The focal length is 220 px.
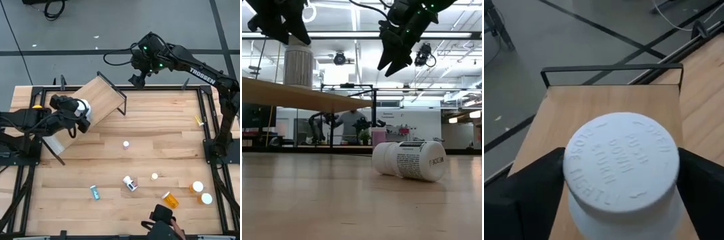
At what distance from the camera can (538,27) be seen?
2.730 metres

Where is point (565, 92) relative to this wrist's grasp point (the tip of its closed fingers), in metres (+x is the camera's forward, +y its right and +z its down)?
(0.213, -0.067, -0.061)

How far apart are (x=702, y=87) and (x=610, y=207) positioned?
48.5 cm

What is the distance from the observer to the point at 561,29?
2624 millimetres

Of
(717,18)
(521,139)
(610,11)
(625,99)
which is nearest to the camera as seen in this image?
(625,99)

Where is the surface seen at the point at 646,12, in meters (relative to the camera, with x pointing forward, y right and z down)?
(2.586, 0.515, -1.281)

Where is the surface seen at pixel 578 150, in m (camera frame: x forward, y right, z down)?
(0.095, -0.011, 0.013)

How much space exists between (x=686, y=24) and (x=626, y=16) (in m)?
0.720

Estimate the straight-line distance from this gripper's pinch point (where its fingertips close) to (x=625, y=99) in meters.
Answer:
0.196

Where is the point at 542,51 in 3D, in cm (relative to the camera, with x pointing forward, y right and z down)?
(233.8, -66.2, -74.2)

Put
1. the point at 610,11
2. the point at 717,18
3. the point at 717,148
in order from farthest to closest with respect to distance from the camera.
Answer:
1. the point at 610,11
2. the point at 717,18
3. the point at 717,148

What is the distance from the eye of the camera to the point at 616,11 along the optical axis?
273.2 cm

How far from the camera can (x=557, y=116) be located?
11.51 inches

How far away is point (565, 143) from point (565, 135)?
0.012m

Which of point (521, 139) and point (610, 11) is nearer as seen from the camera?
point (521, 139)

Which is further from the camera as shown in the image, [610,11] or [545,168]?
[610,11]

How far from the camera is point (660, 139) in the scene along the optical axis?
0.308ft

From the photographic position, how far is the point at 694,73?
1.736ft

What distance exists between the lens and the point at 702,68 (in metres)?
0.537

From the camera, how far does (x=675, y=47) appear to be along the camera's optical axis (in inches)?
80.61

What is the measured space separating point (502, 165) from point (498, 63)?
1331 mm

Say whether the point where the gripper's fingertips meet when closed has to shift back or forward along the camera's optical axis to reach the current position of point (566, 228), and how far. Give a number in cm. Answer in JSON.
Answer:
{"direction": "forward", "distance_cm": 8.9}

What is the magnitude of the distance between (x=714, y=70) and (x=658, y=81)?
0.459ft

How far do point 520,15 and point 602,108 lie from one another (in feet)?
10.936

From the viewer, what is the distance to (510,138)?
61.99 inches

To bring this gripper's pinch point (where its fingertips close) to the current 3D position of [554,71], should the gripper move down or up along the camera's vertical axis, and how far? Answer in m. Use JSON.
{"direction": "up", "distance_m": 0.090}

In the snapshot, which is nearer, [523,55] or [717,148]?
[717,148]
